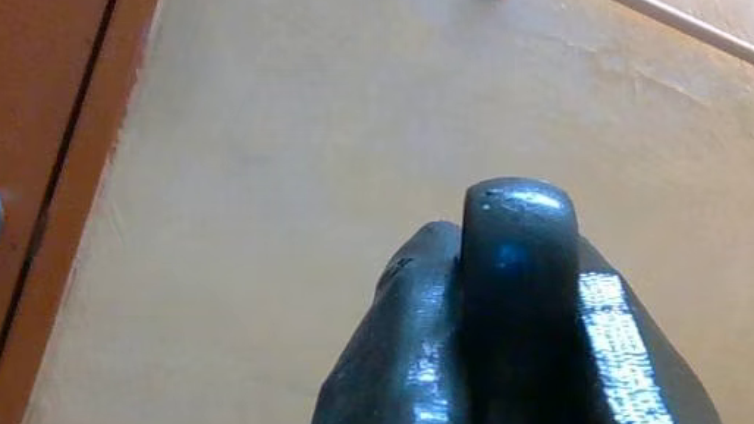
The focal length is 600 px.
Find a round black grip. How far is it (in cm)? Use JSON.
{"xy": [521, 225], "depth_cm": 6.9}
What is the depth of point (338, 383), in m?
0.07
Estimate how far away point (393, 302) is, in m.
0.07
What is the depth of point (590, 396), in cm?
6.0
